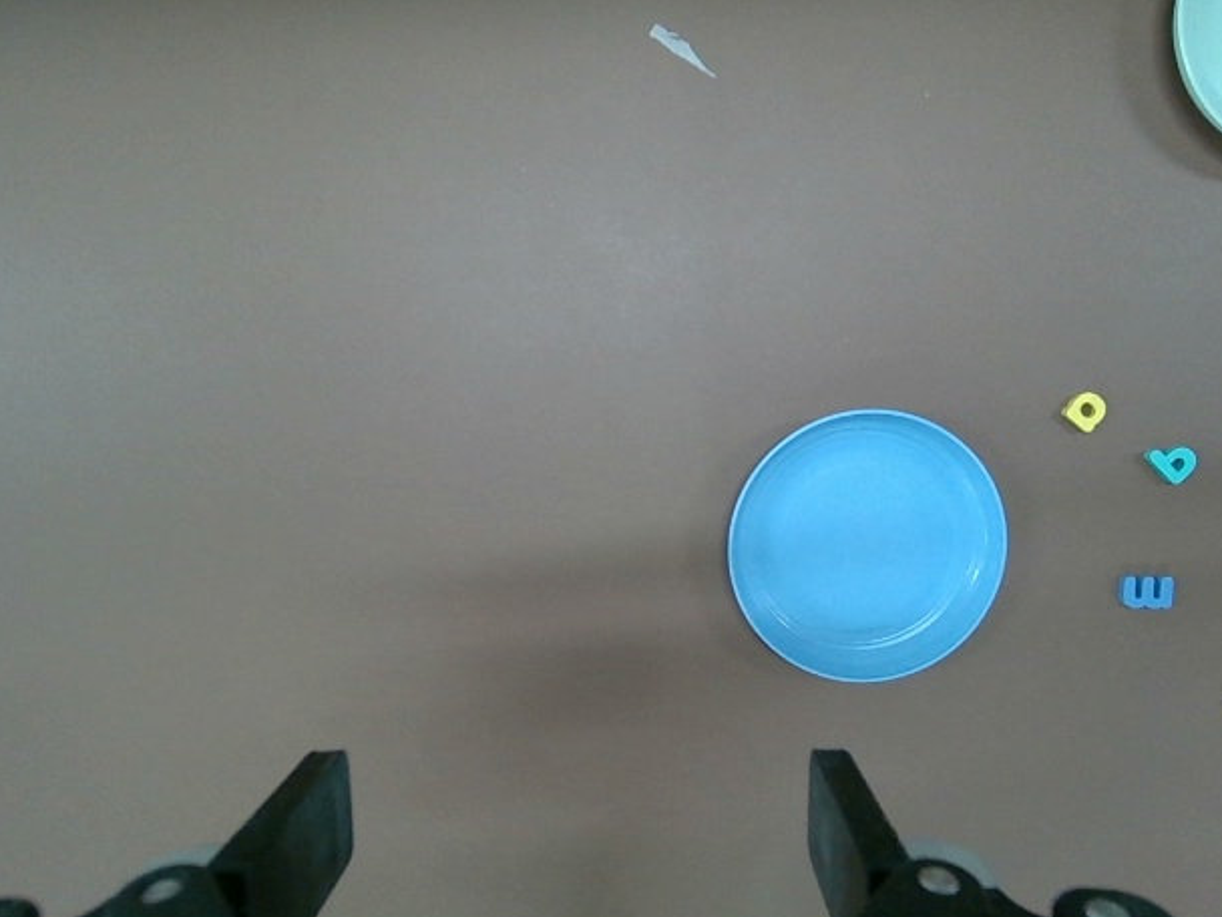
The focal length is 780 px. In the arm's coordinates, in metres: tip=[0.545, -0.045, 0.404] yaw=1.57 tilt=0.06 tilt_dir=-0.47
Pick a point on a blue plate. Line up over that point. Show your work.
Blue plate: at (869, 535)
Going straight down, the gripper lands at: (633, 477)
Offset right in the image: about 0.171 m
Offset up in the image: about -0.045 m
Image right, in the arm's axes = (cos(yaw), sin(yaw)) = (cos(1.57), sin(1.57)) = (0.001, 1.000)
Image up, in the arm's axes = (-sin(yaw), cos(yaw)) = (-1.000, 0.001)
Move = offset right * image right + offset up * image up = 0.171 * (0.001, 1.000) + (-0.045) * (-1.000, 0.001) = (0.045, 0.171) m
Goal = tip + move = (0.545, -0.045) + (0.045, 0.171) = (0.590, 0.126) m
Distance to move = sqrt(0.045^2 + 0.171^2) = 0.177 m
Lined up already (within 0.02 m)? 0.177 >= 0.02, so no
